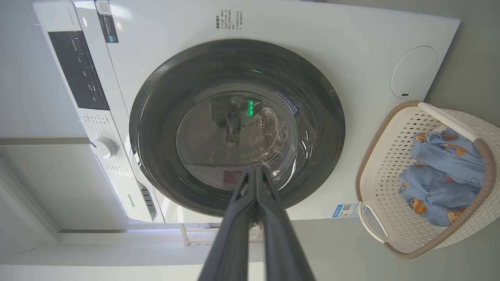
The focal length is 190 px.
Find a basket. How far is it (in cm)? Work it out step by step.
Location: (414, 236)
Opposite edges: (427, 104), (427, 251)
Apparent size = 251 - 104 = 147 px
True size ≈ 25.1 cm
Distance from the camera = focal length · true size / apparent size = 190 · 25.1 / 147 = 32.4 cm
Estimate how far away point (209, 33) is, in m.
0.31
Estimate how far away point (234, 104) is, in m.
0.42
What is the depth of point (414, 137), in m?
0.40
